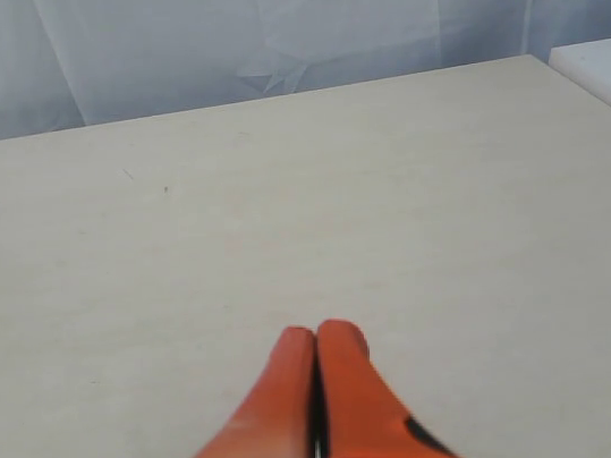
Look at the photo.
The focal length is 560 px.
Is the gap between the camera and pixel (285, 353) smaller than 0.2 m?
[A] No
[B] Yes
B
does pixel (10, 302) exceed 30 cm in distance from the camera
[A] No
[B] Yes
B
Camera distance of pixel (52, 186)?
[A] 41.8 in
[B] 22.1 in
B
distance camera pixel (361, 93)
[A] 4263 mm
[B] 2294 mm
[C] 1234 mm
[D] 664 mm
D
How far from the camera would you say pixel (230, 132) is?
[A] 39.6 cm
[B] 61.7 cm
B
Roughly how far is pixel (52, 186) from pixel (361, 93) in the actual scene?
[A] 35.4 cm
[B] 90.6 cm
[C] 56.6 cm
A
